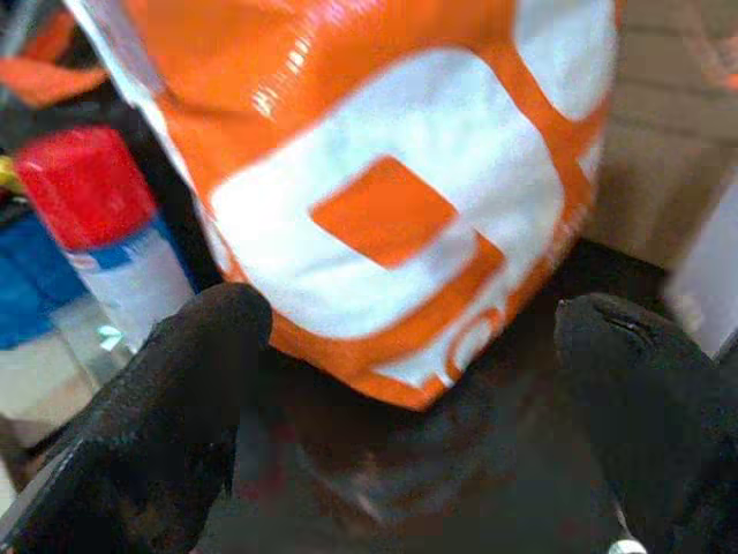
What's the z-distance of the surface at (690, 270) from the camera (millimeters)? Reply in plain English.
The z-distance from the camera to the surface at (690, 270) is 347 millimeters.

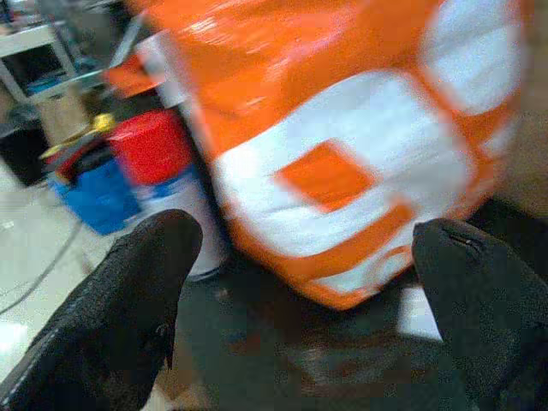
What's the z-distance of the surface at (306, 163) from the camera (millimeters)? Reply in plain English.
The z-distance from the camera to the surface at (306, 163) is 262 millimeters.

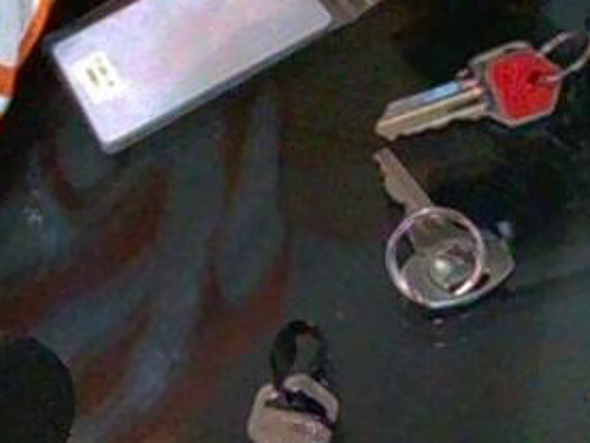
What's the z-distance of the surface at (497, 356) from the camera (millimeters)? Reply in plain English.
The z-distance from the camera to the surface at (497, 356) is 225 millimeters.

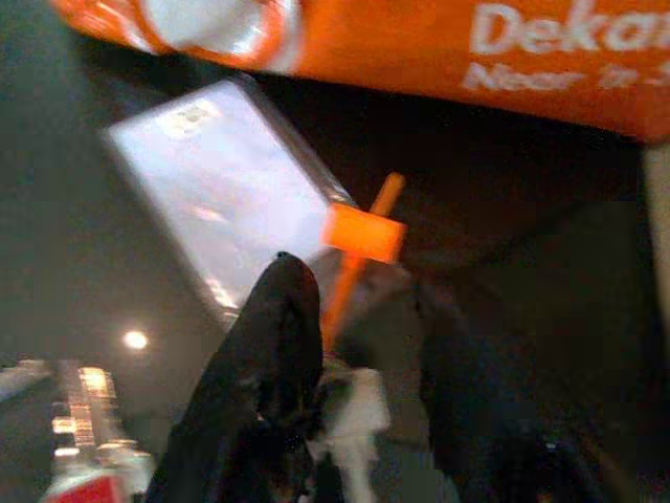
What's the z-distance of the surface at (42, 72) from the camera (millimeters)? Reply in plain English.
The z-distance from the camera to the surface at (42, 72) is 165 millimeters.

